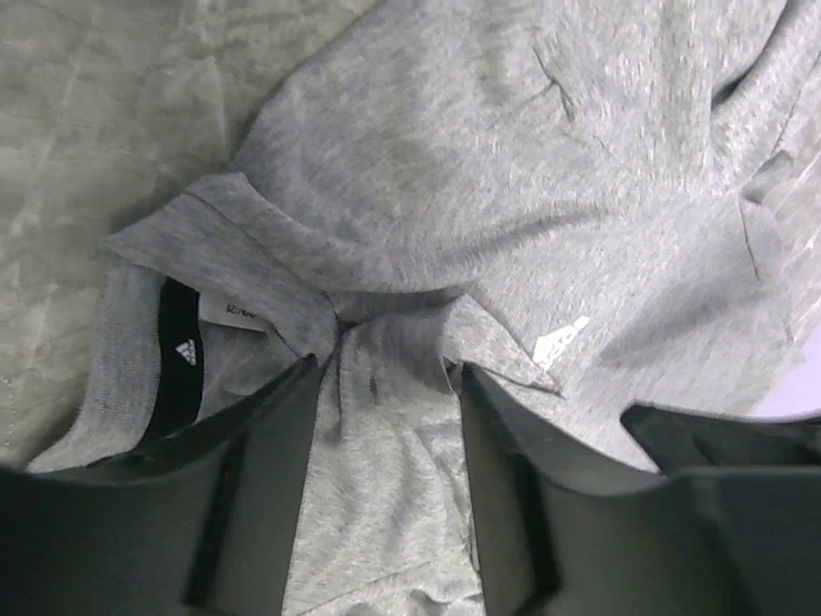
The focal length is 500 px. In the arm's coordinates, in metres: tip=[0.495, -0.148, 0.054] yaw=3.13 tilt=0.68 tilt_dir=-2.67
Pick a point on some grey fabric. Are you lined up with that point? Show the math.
Grey fabric: at (482, 179)
Spot straight below the gripper: (342, 325)
Offset right in the picture ≈ 0.061 m
Offset up in the picture ≈ 0.038 m
Picture right, in the arm's axes = (cos(yaw), sin(yaw)) = (cos(3.13), sin(3.13)) = (-1.000, 0.012)
Picture up, in the arm's axes = (-sin(yaw), cos(yaw)) = (-0.012, -1.000)
Move = offset right × picture right + offset up × picture up = 0.061 × (-1.000, 0.012) + 0.038 × (-0.012, -1.000) = (-0.061, -0.037) m
Goal = tip + move = (0.495, -0.148) + (-0.061, -0.037) = (0.434, -0.185) m
Distance to move = √((-0.061)² + (-0.037)²) = 0.071 m
Lined up (within 0.02 m)? 0.071 ≥ 0.02, so no
